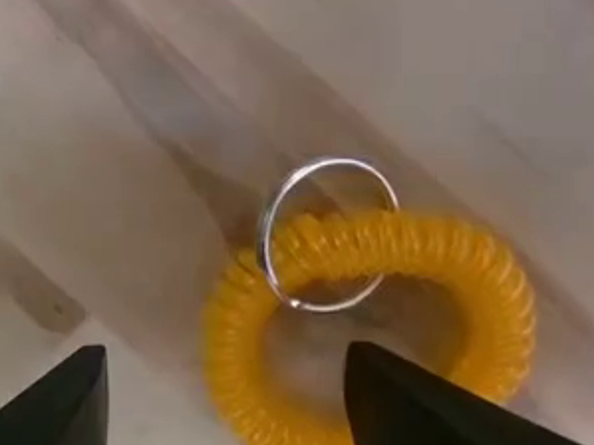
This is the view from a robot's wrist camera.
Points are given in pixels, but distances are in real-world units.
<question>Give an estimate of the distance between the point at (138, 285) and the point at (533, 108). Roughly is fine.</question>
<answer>Approx. 69 mm.</answer>
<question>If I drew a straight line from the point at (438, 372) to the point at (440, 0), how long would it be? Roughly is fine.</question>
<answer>Approx. 59 mm.</answer>
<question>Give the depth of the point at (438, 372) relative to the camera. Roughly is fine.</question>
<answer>Approx. 114 mm.</answer>
